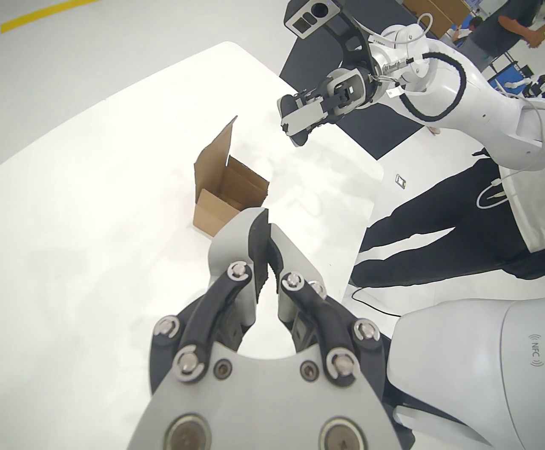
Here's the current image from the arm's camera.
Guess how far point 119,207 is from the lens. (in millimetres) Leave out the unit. 313
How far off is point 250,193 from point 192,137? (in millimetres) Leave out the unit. 188
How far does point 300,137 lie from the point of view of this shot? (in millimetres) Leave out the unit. 247
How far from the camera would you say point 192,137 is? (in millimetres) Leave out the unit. 402
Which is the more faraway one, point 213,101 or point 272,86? point 272,86
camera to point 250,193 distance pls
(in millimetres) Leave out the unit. 333
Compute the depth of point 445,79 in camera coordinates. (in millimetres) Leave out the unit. 274
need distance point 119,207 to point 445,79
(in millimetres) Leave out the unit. 531
